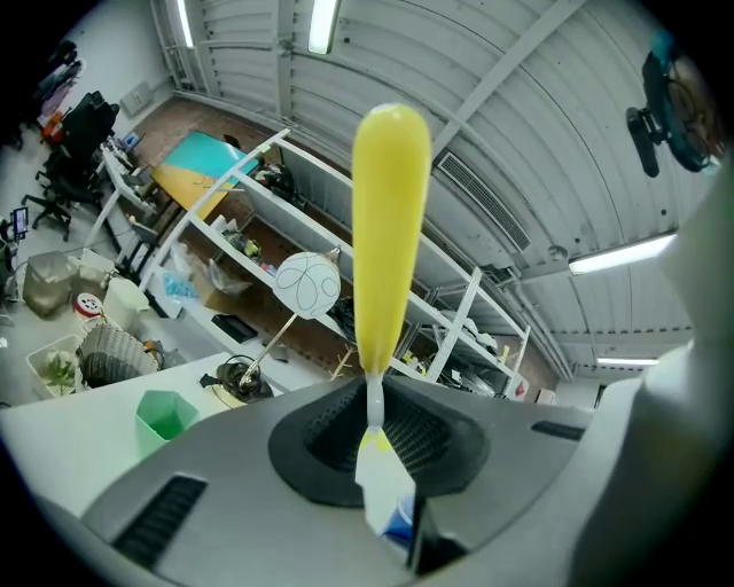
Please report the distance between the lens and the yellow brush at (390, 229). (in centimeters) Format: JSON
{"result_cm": 6}
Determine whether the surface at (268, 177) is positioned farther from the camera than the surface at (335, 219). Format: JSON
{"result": false}
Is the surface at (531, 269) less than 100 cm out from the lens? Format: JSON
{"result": false}
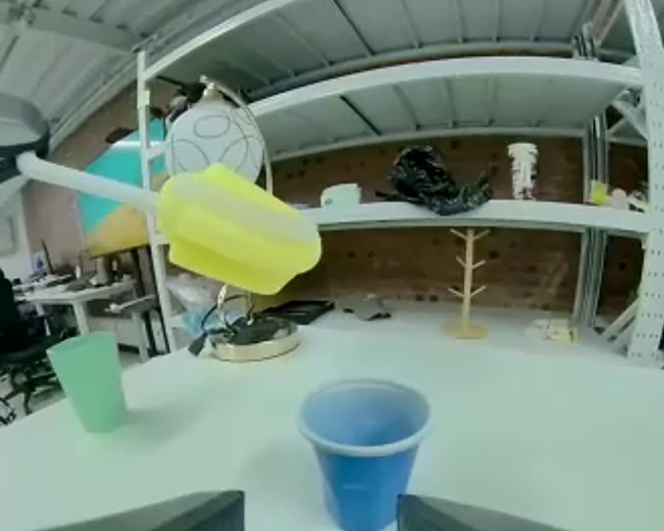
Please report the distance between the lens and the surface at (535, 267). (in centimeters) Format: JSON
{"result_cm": 139}
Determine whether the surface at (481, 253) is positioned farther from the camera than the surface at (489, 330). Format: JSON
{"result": true}
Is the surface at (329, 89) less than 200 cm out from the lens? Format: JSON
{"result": true}
